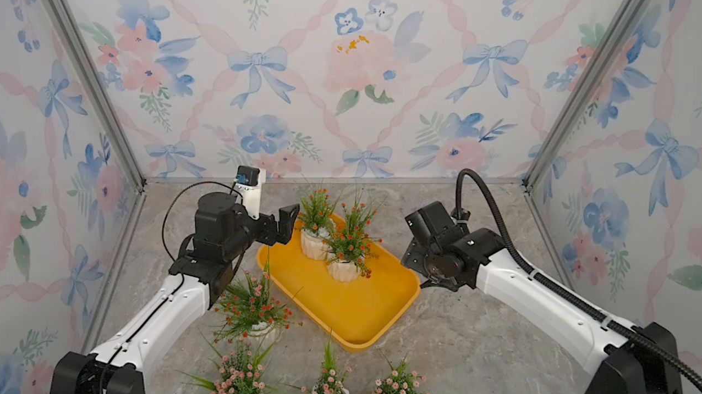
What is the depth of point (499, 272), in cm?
55.6
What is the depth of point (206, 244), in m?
0.640
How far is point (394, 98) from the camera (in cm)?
105.8
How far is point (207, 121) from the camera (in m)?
1.104
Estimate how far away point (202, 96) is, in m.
1.047
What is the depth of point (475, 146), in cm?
117.5
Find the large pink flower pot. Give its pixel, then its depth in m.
(240, 393), 0.693 m
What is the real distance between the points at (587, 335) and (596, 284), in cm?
65.0
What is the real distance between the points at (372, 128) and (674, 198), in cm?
66.3
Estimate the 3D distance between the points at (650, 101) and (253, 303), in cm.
89.6
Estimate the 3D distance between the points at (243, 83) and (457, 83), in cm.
53.2
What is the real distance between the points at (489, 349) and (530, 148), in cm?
61.2
